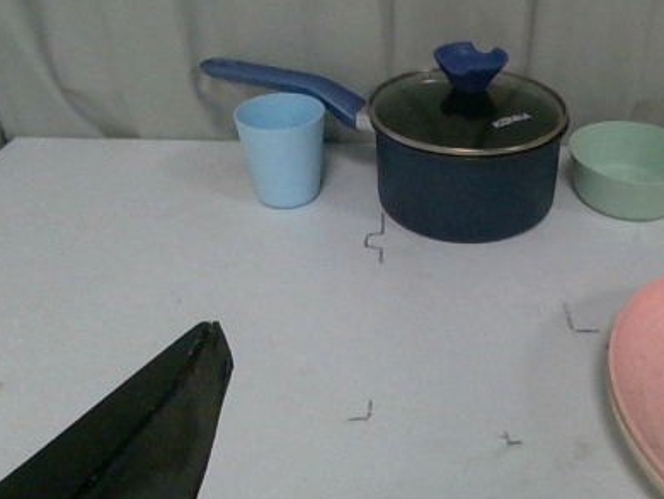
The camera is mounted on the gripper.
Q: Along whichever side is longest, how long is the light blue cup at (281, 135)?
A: 100 millimetres
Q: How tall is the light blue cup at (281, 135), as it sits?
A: 85 millimetres
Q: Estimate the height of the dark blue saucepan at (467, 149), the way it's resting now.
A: 134 millimetres
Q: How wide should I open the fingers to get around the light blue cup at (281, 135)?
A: 64 millimetres
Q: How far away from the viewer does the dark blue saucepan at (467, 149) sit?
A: 509 millimetres
